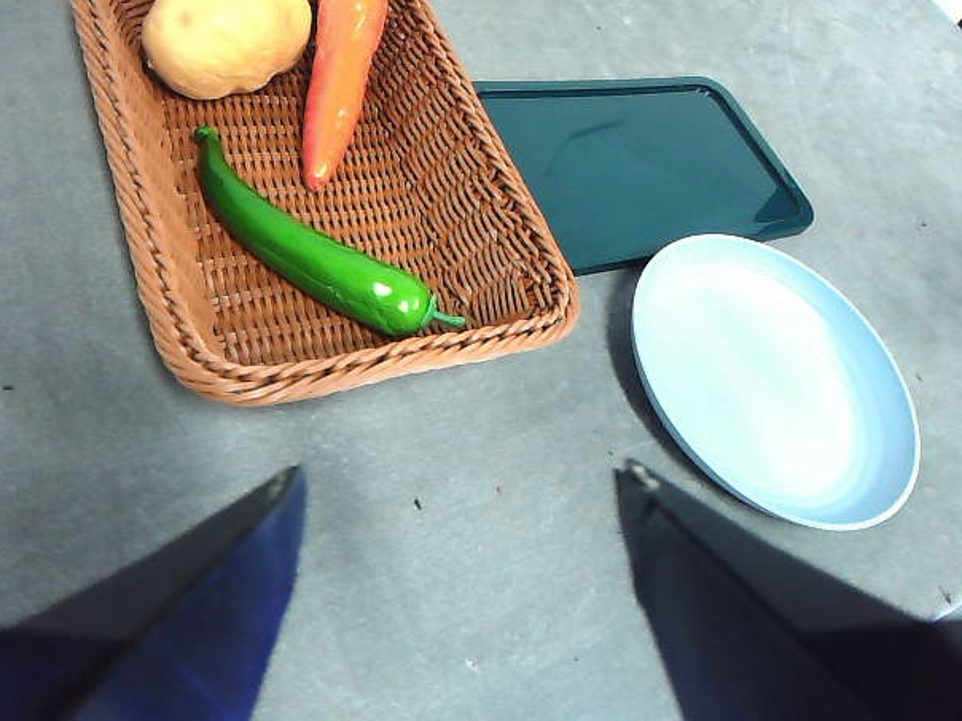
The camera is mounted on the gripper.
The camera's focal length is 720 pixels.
Pointing the fingers straight at the potato at (226, 26) calls for a shift of 12.2 centimetres to the left and 9.2 centimetres up.
The approach-axis offset between the TCP and the orange carrot at (338, 64) is 31.9 centimetres.
With respect to the fingers, the orange carrot at (338, 64) is located on the left.
When the wicker basket at (491, 214) and the dark-green pepper at (311, 257) are compared by distance to the fingertips, the closer is the dark-green pepper.
From the hand camera's perspective, the orange carrot at (338, 64) is offset from the gripper centerline by 7.4 centimetres up.
The approach depth from the fingertips to the dark green tray at (626, 166) is about 40.3 centimetres.
In this image, the depth of the potato at (226, 26) is roughly 37.4 centimetres.
